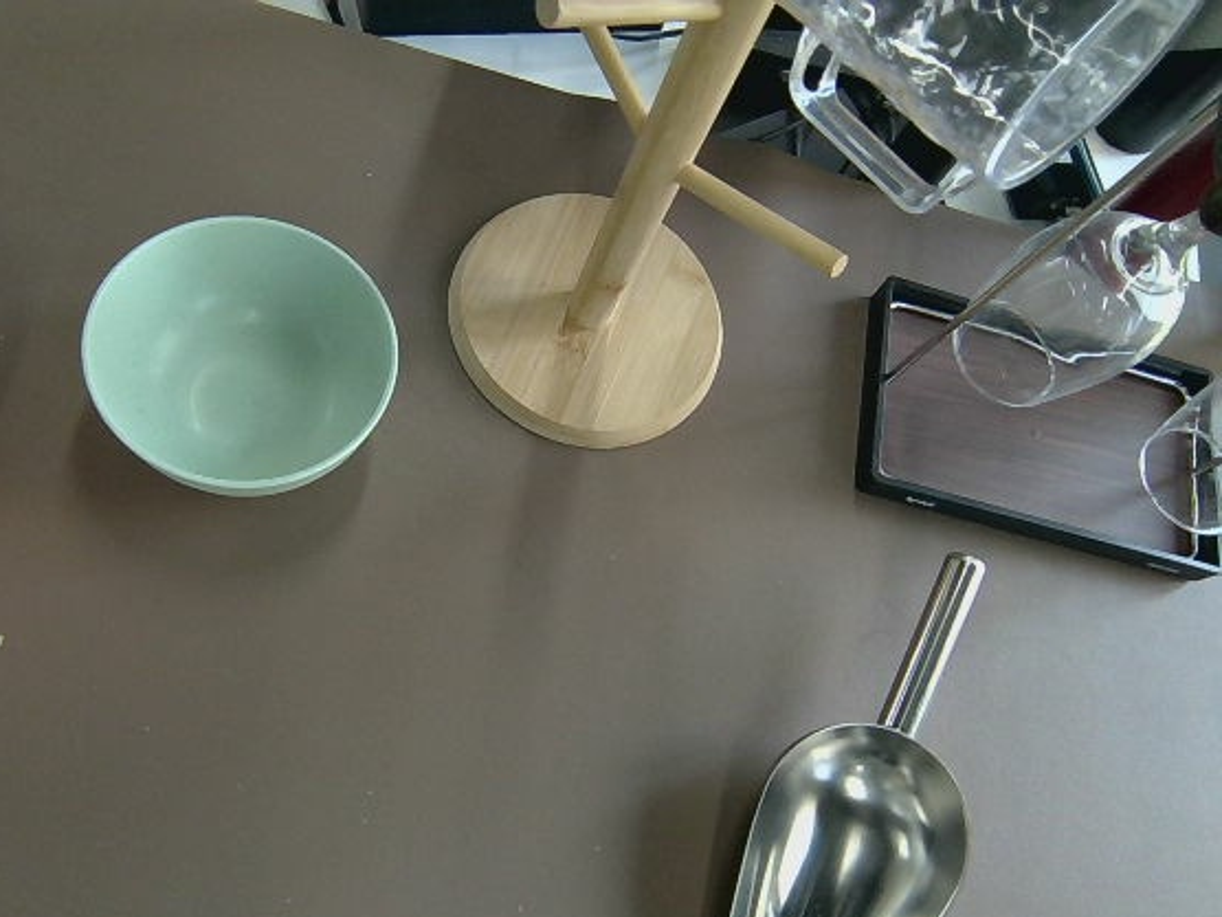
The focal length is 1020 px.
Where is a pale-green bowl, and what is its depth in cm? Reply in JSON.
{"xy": [238, 335], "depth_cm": 49.4}
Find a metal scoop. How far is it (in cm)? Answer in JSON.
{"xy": [858, 841], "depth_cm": 46.2}
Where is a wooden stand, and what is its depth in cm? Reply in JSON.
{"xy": [585, 308], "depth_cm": 51.9}
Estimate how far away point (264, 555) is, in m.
0.474
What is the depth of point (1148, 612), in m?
0.560
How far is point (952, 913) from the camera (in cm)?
48.1
